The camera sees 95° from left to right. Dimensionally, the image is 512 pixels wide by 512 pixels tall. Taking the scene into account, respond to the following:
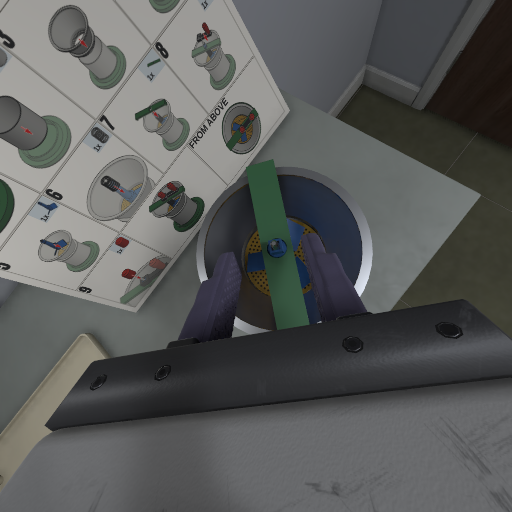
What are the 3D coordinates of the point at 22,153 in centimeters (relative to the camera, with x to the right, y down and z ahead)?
(-23.5, -10.3, 23.4)

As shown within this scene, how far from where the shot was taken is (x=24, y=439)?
39.9 centimetres

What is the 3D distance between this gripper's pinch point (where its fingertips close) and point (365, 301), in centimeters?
23.1

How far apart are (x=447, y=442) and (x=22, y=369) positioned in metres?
0.626

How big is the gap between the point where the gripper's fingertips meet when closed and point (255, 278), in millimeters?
122

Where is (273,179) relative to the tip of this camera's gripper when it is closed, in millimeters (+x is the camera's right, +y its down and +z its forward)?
(8, -73, 68)

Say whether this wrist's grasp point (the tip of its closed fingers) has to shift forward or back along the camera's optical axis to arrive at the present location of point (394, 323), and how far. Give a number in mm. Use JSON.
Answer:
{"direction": "back", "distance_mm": 96}

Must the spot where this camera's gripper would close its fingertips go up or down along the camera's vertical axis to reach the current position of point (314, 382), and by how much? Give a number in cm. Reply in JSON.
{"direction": "down", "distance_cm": 2.7}

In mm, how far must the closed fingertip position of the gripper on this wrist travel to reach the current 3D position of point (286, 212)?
126

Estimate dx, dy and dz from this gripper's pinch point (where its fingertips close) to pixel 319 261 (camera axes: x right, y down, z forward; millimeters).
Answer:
(21, 2, -41)

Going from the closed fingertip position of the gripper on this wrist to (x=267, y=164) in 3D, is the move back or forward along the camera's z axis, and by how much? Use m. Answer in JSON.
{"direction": "forward", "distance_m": 0.072}

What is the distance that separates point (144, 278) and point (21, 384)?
1.054ft

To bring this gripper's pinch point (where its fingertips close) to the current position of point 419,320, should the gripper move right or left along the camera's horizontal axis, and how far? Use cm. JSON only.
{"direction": "right", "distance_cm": 3.0}

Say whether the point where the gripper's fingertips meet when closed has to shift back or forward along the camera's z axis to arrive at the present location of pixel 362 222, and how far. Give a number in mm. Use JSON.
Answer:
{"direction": "forward", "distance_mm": 52}

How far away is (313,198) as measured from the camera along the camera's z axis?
236 mm

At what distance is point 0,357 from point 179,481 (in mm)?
634

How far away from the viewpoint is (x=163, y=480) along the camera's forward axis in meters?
0.041

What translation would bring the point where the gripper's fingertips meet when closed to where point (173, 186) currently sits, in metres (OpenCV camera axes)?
(-0.127, -0.099, 0.178)

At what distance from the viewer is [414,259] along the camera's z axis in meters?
0.317

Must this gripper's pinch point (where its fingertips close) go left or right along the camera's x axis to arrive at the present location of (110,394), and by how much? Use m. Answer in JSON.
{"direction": "left", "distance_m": 0.048}
